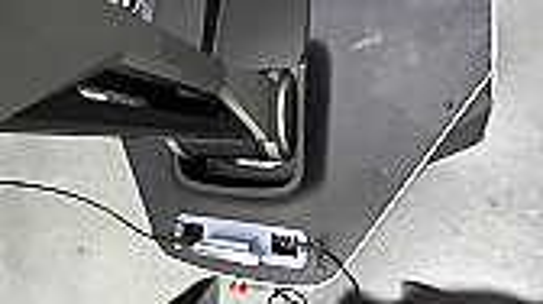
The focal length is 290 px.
pixel 347,137 range from camera: 388 millimetres
farther item, pixel 376,182 vs pixel 53,85: pixel 376,182
distance camera to pixel 111,276: 998 millimetres
pixel 192,176 range from camera: 470 millimetres
pixel 79,76 depth estimate: 146 millimetres
